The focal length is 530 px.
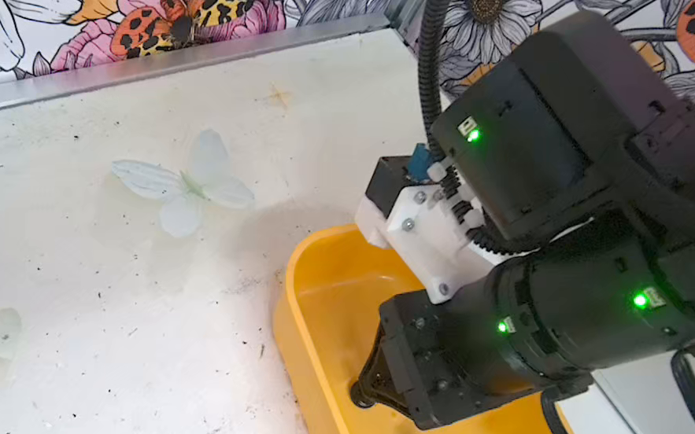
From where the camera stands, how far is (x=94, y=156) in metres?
0.408

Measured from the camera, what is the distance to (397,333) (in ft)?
0.934

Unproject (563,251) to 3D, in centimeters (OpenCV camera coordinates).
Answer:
(8.6, 1.5, 24.4)

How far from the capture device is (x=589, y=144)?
215 millimetres

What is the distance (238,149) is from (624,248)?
13.08 inches

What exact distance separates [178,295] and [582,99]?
0.276 meters

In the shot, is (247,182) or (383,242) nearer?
(383,242)

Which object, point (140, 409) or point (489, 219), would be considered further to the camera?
point (140, 409)

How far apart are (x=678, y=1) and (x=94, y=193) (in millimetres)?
527

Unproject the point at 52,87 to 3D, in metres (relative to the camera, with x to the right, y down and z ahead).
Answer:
(-0.253, -0.105, 0.430)

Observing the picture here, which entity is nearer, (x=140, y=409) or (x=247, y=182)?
(x=140, y=409)

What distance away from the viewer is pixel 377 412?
39.1cm

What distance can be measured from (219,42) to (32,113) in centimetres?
21.5

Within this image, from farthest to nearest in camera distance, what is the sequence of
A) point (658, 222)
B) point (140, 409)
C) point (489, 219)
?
point (140, 409), point (489, 219), point (658, 222)

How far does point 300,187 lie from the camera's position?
48.6cm

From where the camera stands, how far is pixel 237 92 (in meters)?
0.518

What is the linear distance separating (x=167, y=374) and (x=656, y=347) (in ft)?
0.880

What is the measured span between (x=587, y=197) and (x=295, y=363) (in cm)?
20.1

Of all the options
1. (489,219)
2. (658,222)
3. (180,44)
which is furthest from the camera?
(180,44)

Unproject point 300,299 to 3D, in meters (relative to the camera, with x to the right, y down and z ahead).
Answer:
(-0.040, 0.061, 0.416)

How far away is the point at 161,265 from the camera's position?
382 millimetres

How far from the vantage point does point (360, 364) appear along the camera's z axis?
40.6cm

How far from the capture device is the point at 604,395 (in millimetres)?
508
